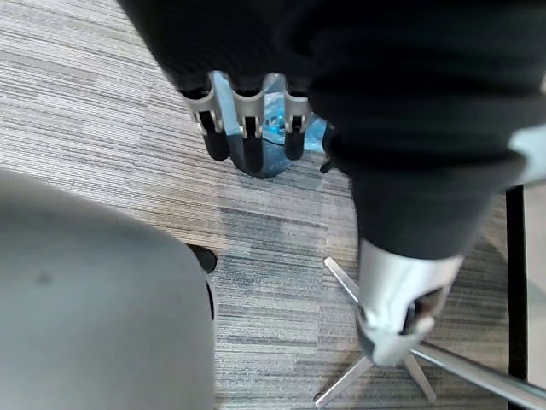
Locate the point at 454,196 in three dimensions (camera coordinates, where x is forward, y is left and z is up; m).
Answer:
(0.050, -0.033, 0.003)

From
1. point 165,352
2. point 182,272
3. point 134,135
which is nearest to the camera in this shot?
point 165,352

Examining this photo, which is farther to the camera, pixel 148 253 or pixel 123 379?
pixel 148 253

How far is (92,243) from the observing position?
0.101 meters

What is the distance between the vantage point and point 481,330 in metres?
0.724

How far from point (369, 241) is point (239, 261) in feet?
1.820

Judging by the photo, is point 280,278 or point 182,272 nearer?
point 182,272

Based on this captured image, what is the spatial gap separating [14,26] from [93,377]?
2.706 ft

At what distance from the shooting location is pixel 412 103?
0.045 meters

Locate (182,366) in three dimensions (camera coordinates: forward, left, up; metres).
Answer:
(0.128, 0.048, -0.076)

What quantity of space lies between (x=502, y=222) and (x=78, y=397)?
1061 mm

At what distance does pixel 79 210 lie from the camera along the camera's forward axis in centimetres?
10.5

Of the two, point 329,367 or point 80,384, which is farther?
point 329,367

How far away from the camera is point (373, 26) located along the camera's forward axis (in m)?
0.041

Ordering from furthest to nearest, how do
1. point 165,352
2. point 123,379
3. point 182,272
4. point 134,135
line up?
point 134,135 > point 182,272 > point 165,352 > point 123,379

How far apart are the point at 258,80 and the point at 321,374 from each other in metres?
0.682

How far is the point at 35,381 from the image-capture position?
0.071 metres

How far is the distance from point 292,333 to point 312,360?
0.080m

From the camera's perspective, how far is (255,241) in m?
0.616

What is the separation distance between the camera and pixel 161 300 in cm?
12.3

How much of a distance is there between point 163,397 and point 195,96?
0.133m

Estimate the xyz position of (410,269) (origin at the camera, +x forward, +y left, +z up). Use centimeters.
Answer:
(6.2, -3.1, -1.4)

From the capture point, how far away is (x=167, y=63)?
7.3cm
